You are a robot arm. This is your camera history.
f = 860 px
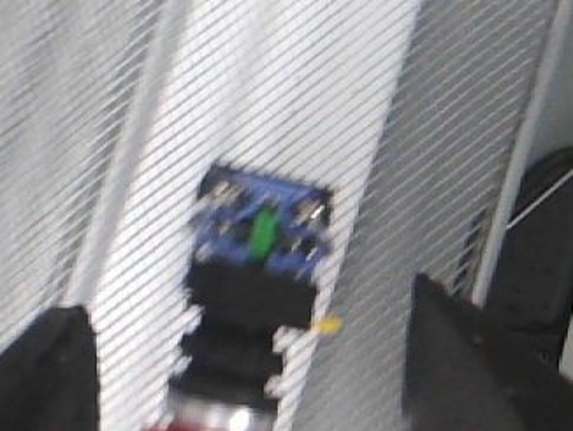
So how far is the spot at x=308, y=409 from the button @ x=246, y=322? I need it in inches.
About 5.0 inches
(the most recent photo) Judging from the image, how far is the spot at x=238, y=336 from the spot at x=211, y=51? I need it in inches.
About 6.0 inches
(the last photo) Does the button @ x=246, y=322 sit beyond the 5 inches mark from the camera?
Yes
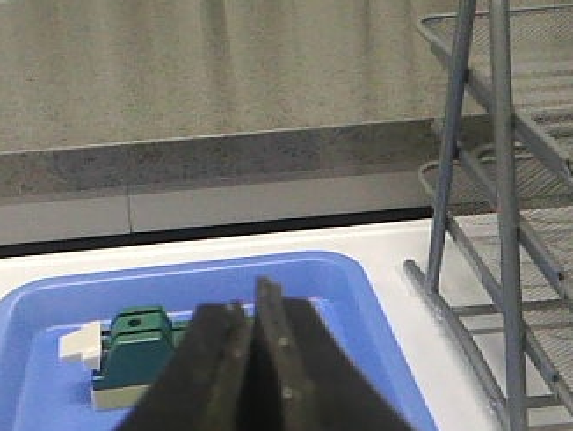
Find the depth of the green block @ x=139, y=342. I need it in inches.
About 20.9 inches
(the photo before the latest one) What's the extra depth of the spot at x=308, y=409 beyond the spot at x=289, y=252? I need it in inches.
About 4.6 inches
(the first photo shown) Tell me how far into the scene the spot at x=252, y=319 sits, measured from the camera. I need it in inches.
About 8.5 inches
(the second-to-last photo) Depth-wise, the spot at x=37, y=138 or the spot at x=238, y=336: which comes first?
The spot at x=238, y=336
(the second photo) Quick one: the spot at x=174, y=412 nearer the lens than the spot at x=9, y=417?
Yes
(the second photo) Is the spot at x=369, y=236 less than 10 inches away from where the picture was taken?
No
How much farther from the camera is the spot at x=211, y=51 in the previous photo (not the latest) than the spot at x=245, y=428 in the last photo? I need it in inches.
9.0 inches
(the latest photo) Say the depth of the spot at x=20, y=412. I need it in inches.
About 21.6 inches
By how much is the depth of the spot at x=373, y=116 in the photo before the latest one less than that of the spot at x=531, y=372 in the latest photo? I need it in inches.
8.2 inches
